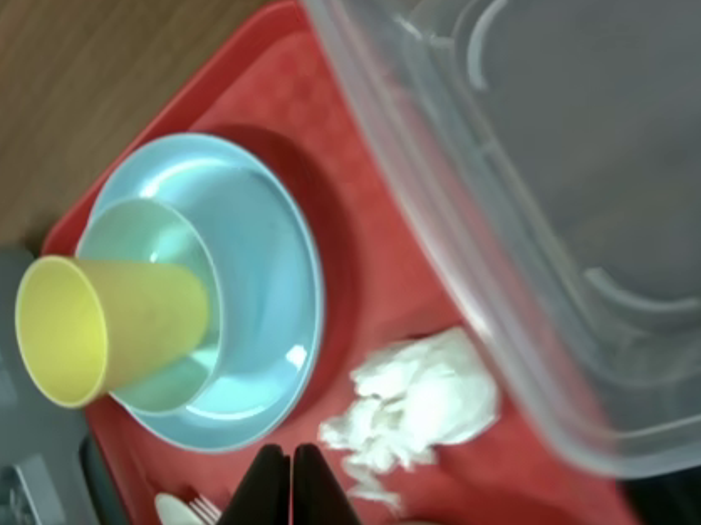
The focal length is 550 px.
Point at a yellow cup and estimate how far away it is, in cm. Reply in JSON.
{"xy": [109, 314], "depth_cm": 25.3}
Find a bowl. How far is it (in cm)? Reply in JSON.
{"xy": [138, 233], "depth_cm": 31.8}
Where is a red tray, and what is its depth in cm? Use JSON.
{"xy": [545, 512], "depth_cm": 24.0}
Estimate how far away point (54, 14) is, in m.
0.404
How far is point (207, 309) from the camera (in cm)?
31.4
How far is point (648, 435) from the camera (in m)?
0.136
